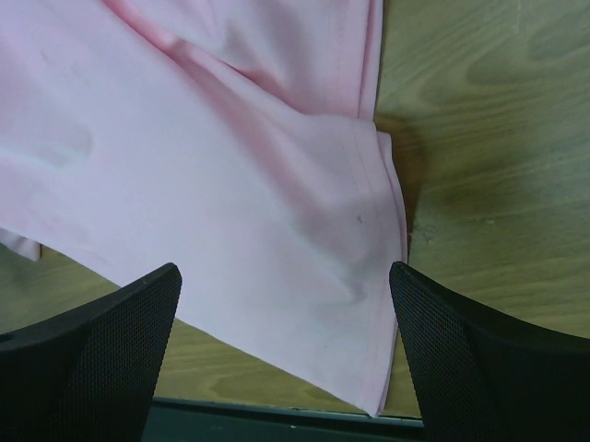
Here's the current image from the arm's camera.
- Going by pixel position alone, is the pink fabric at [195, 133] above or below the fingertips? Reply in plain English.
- The pink fabric at [195, 133] appears above the fingertips in the picture.
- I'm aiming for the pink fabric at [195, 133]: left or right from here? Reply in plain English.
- The pink fabric at [195, 133]? left.
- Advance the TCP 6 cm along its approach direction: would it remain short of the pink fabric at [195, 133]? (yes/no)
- Yes
